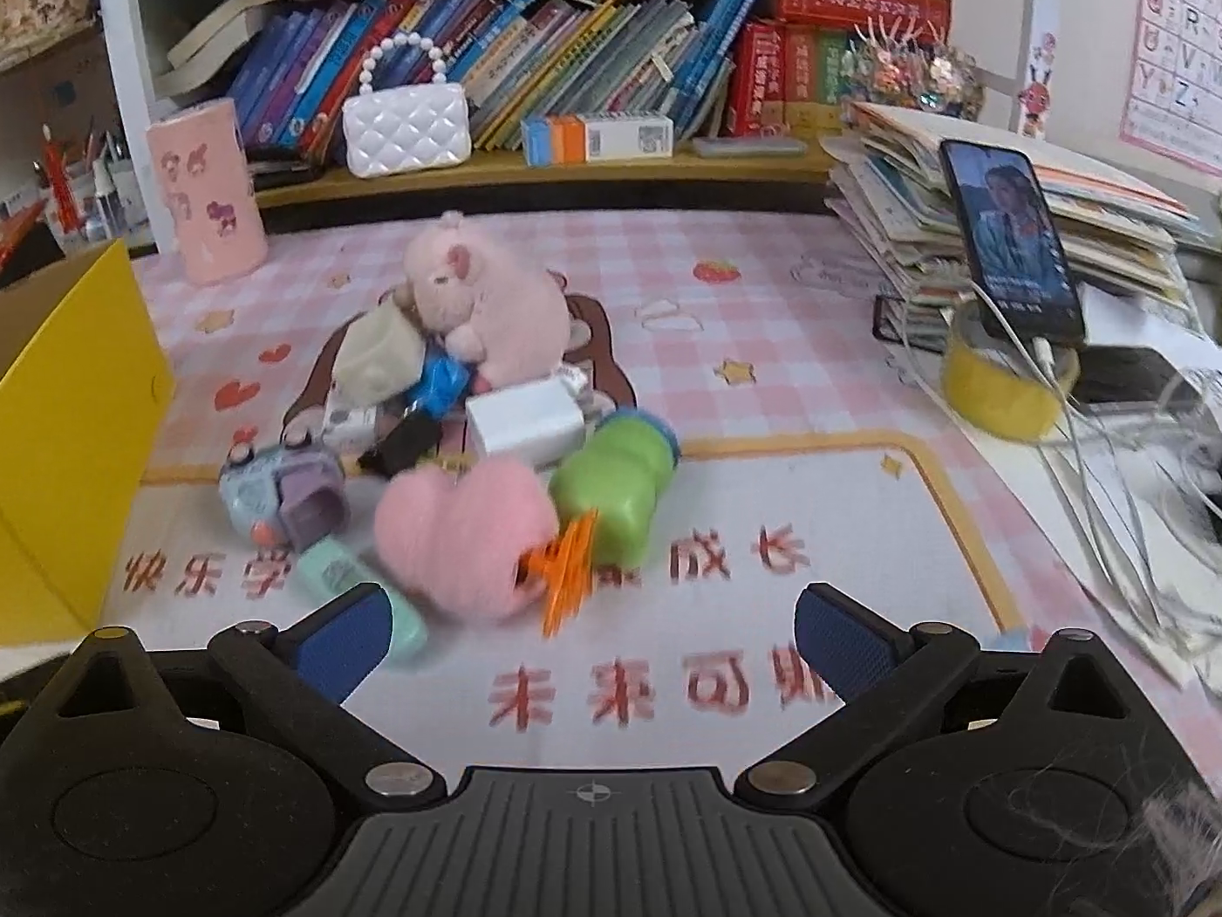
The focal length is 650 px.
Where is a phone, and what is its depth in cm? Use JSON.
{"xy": [1016, 257], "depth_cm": 33.2}
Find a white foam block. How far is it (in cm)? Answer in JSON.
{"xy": [532, 423], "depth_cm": 31.4}
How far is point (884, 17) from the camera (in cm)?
55.7
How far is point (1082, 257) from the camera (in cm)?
36.4
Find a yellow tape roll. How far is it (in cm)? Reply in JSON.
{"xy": [987, 384], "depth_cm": 32.5}
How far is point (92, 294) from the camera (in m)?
0.28
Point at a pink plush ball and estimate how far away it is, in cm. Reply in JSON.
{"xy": [449, 541], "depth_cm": 23.5}
